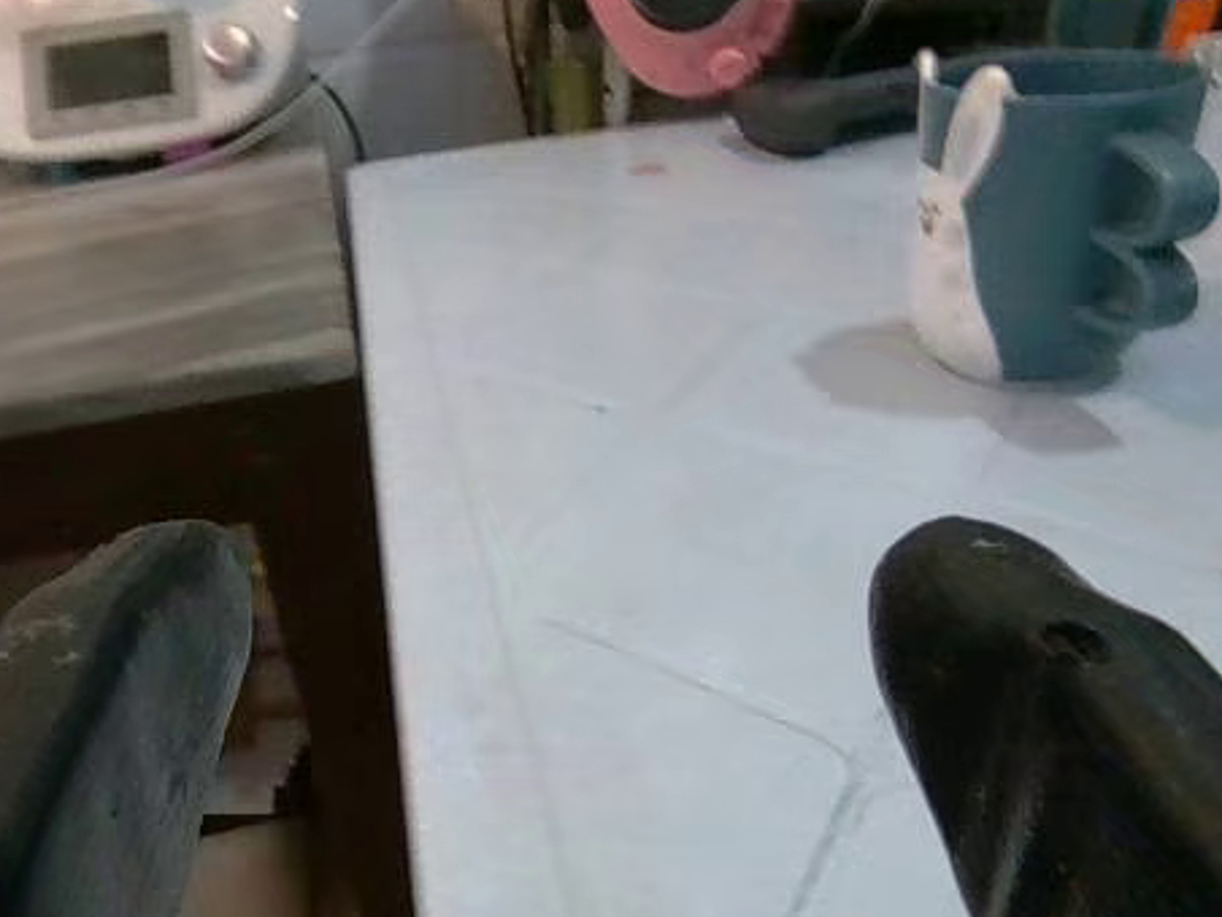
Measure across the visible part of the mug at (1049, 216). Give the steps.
Physical span ~ 8.5 cm
Edges: (920, 216), (1215, 216)
Span in pixels = 1215 - 920 = 295 px
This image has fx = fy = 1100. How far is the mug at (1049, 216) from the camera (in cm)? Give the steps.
Distance = focal length * physical span / span in pixels = 1100 * 8.5 / 295 = 31.7 cm
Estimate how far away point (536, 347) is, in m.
0.438
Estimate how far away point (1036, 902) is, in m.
0.075
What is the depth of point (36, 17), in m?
0.772
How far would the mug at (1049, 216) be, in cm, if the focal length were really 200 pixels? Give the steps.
Distance = focal length * physical span / span in pixels = 200 * 8.5 / 295 = 5.8 cm
